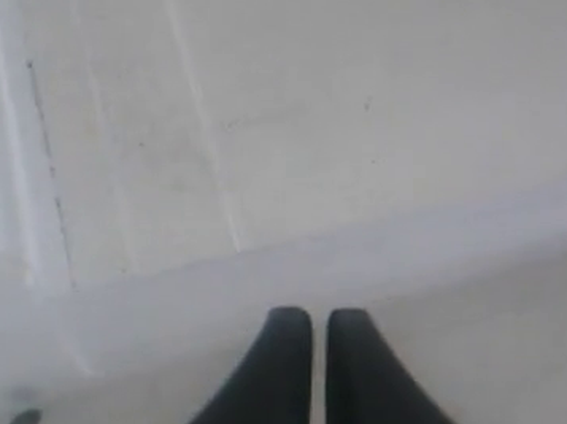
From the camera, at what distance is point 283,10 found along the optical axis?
0.762 feet

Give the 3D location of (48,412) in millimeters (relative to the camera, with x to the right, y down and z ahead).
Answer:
(-52, 44, 180)

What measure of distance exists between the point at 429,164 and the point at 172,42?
0.265 feet

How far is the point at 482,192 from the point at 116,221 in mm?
98

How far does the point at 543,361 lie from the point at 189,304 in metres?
0.09

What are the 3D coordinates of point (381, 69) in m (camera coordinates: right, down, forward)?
(0.029, -0.042, 0.227)

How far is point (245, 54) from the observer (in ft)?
0.74

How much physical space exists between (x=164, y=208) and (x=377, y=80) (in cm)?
7.2

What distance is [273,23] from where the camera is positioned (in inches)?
9.05

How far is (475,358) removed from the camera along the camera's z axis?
19.3cm

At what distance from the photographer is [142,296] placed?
0.19 metres

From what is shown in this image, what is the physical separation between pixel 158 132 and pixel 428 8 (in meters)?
0.09

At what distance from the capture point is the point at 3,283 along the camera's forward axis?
7.56 inches

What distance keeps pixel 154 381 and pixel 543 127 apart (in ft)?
0.42

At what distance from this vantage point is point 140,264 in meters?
0.20

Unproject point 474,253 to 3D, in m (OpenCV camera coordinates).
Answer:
(0.050, 0.011, 0.205)

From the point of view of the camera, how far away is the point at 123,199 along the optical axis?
0.20 metres

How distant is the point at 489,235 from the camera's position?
207mm
